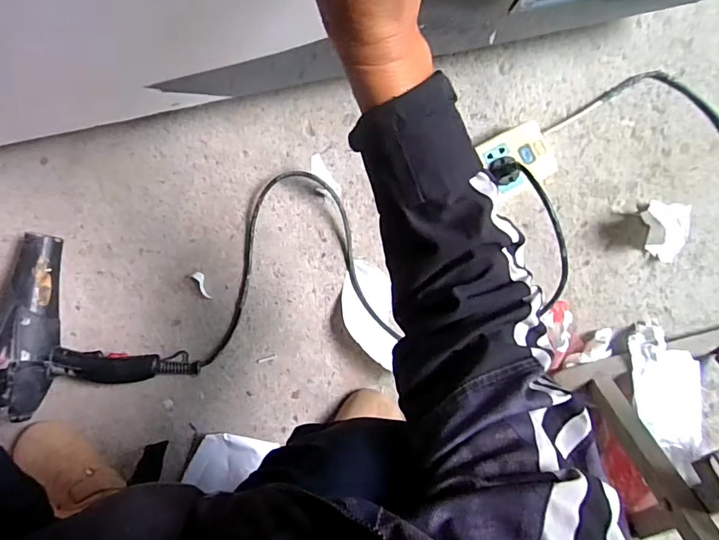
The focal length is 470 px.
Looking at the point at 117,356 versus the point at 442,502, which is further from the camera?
the point at 117,356

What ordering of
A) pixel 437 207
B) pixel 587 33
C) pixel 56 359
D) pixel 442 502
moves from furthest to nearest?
1. pixel 587 33
2. pixel 56 359
3. pixel 437 207
4. pixel 442 502

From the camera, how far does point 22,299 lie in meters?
0.55

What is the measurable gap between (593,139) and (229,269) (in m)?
0.52

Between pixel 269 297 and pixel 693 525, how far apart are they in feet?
1.74

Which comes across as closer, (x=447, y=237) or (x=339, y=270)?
(x=447, y=237)

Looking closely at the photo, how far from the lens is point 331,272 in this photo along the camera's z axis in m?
0.64

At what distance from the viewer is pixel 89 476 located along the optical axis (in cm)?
57.0

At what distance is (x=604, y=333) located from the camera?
0.64 meters

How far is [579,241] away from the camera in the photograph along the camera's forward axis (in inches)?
25.64

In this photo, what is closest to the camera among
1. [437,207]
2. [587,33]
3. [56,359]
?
[437,207]

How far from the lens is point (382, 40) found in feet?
0.90

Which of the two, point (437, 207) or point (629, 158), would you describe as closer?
point (437, 207)

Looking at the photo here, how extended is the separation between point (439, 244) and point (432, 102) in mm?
91

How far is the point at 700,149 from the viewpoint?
653 millimetres

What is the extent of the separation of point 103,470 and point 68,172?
0.40m

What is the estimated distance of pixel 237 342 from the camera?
633mm

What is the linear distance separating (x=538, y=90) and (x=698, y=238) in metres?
0.29

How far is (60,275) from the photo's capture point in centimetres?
60.7

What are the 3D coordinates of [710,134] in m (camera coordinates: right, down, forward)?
(0.461, -0.178, 0.654)

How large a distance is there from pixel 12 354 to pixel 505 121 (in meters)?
0.68

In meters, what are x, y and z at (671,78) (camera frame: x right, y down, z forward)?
(0.407, -0.249, 0.648)

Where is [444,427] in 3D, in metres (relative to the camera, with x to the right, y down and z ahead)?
(0.047, 0.087, 0.259)
